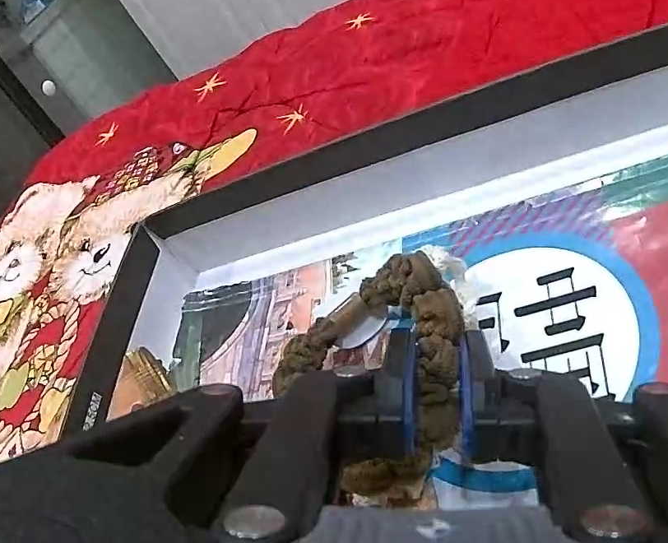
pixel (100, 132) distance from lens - 519 mm
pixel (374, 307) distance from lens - 163 mm
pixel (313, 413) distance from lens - 86 mm
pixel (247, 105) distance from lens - 388 mm
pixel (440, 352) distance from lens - 134 mm
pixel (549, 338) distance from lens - 164 mm
